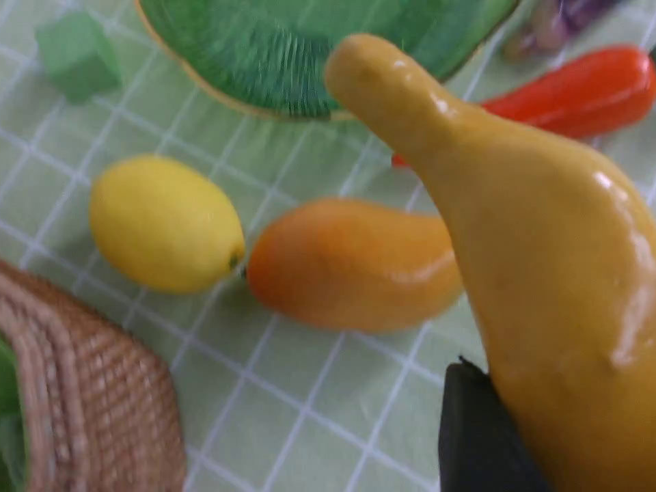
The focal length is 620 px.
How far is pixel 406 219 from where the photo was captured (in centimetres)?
29.1

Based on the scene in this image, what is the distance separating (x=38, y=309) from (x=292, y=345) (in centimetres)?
13.6

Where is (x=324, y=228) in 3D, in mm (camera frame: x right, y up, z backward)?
(-1, 8, -288)

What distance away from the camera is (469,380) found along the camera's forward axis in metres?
0.107

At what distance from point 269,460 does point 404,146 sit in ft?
0.844

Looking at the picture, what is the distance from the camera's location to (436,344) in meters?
0.316

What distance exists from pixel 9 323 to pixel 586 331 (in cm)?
21.1

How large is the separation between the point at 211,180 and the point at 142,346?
10.2 centimetres

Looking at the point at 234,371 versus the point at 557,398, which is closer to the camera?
the point at 557,398

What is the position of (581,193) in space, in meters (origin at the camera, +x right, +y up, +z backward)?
(0.033, 0.007, -0.081)

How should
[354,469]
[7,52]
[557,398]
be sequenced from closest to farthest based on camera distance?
[557,398], [354,469], [7,52]

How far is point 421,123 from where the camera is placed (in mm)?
94

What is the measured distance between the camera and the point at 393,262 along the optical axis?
0.278 meters

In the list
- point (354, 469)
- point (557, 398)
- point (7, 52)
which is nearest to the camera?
point (557, 398)

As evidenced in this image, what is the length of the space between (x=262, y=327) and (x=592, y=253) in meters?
0.267

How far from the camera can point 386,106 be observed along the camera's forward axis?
0.096 metres

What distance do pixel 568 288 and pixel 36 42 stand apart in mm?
417

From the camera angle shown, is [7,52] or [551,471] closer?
[551,471]

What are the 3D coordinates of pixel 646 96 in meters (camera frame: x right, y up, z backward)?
(0.158, 0.074, -0.307)

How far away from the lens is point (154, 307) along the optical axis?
0.346m

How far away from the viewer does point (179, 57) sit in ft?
1.172

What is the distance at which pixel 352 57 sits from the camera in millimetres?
97
